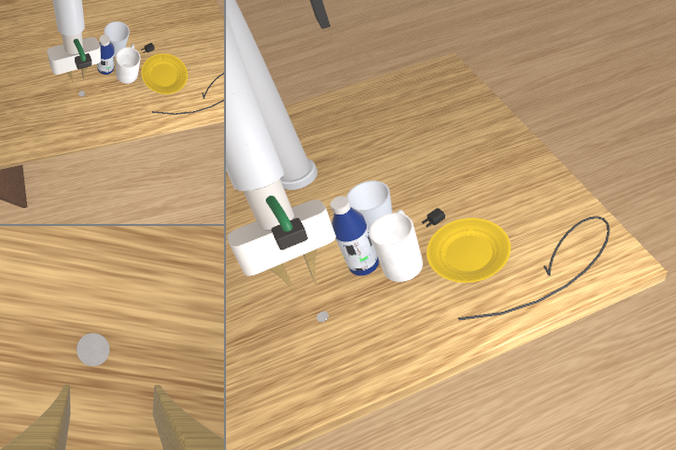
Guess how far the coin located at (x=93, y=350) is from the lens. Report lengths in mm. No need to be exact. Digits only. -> 204
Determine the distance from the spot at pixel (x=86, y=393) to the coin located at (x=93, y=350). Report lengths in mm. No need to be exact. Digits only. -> 28
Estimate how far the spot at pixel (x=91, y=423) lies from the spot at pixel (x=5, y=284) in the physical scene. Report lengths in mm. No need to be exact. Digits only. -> 101
